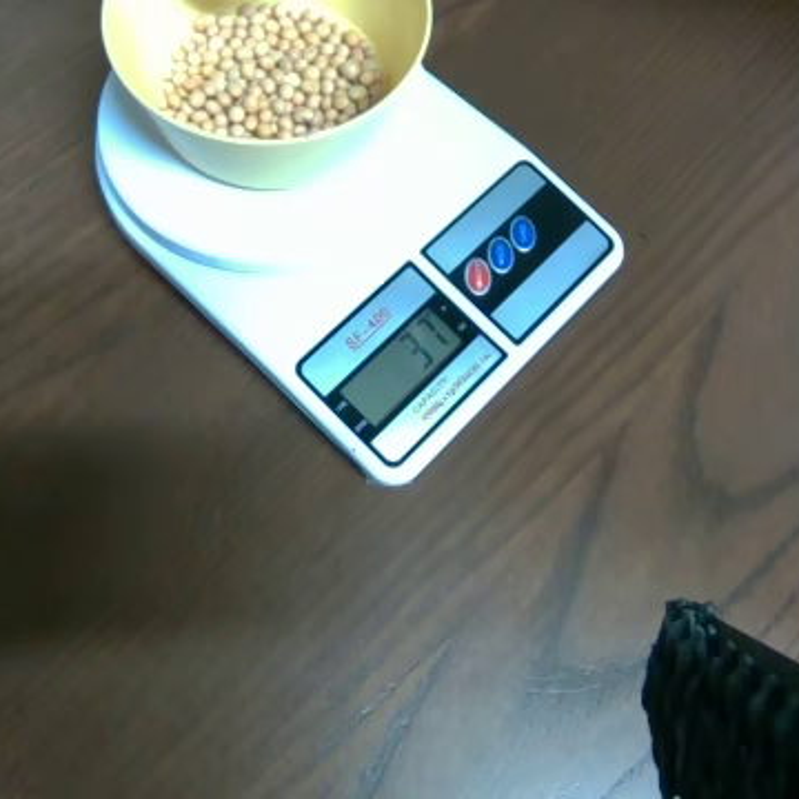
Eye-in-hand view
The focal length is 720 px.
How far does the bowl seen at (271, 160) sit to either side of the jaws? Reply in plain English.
The side offset from the fingertips to the bowl seen at (271, 160) works out to 0.016 m left.
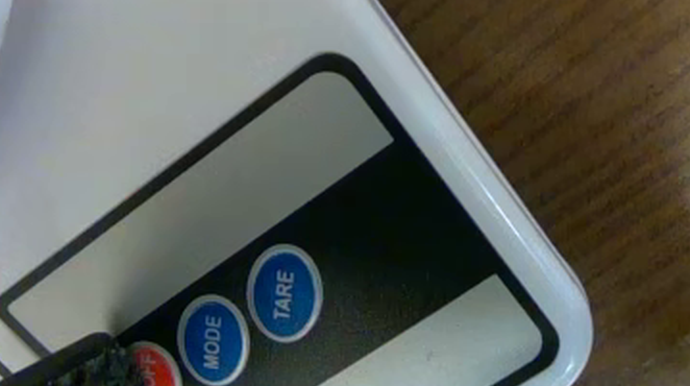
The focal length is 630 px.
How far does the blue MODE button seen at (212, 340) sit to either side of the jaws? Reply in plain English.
The side offset from the fingertips to the blue MODE button seen at (212, 340) works out to 0.032 m left.
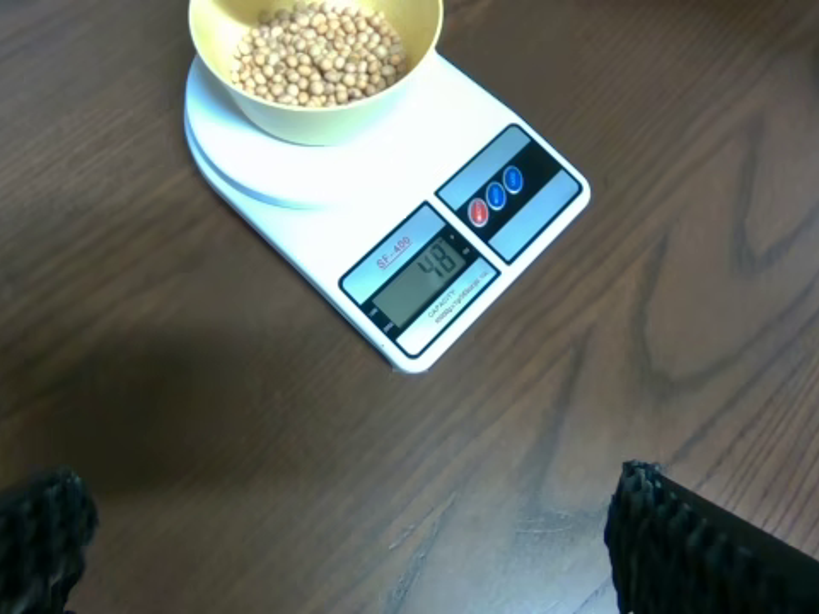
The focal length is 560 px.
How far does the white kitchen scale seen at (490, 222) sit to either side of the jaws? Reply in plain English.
The side offset from the fingertips to the white kitchen scale seen at (490, 222) works out to 0.072 m right.
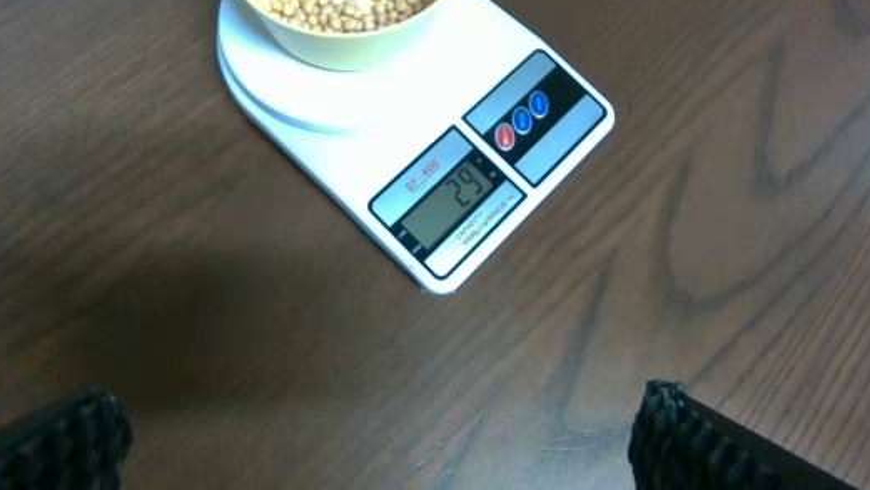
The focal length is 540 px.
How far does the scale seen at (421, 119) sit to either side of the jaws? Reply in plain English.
The side offset from the fingertips to the scale seen at (421, 119) works out to 0.020 m right.
